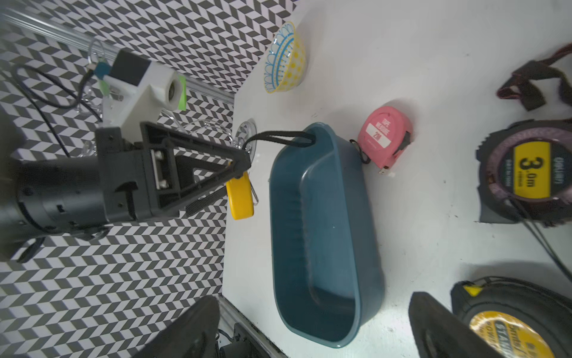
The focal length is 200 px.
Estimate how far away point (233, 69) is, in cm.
64.9
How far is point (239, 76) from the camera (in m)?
0.68
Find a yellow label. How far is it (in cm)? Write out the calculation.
Location: (531, 179)
Opposite edges: (531, 198), (532, 141)
Span in the image = √((532 − 531)² + (198 − 141)²) = 57 px
Physical span ≈ 3.3 cm
Depth = focal length × physical span ÷ span in the image = 200 × 3.3 ÷ 57 = 11.6 cm
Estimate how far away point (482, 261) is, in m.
0.16
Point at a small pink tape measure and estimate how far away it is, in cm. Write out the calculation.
Location: (384, 138)
Opposite edges: (364, 123), (402, 152)
Span in the image = √((402 − 364)² + (152 − 123)²) = 48 px
Physical span ≈ 5.5 cm
Depth = focal length × physical span ÷ span in the image = 200 × 5.5 ÷ 48 = 22.9 cm
